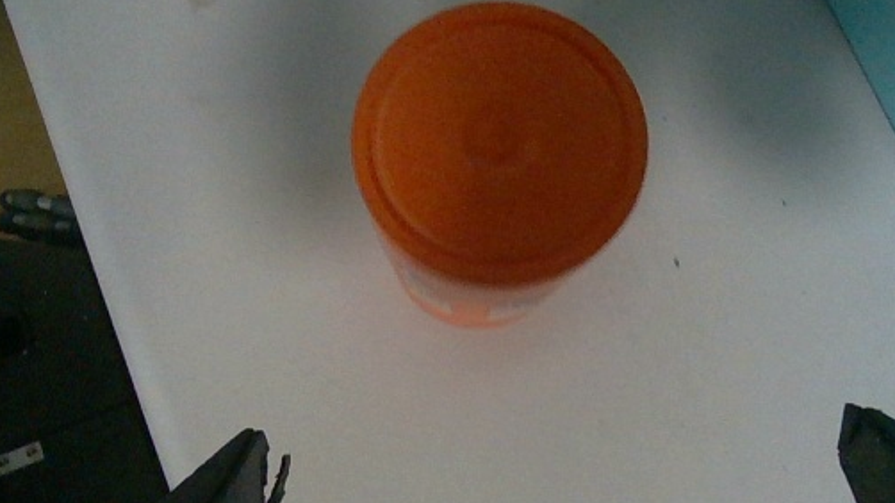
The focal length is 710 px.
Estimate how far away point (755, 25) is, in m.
0.21
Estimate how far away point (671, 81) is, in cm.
20.5
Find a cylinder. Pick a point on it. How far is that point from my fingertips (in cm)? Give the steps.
Where the fingertips would meet: at (525, 435), depth: about 10.0 cm
Cylinder: at (500, 161), depth: about 11.0 cm
Ahead = object depth - fingertip depth = 11.0 - 10.0 = 1.0 cm
Right of the fingertips: about -0.3 cm
Down from the fingertips: about -4.0 cm
Straight-line distance = sqrt(ahead^2 + right^2 + down^2) = sqrt(1.0^2 + (-0.3)^2 + (-4.0)^2) = 4.1 cm
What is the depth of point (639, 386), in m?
0.19
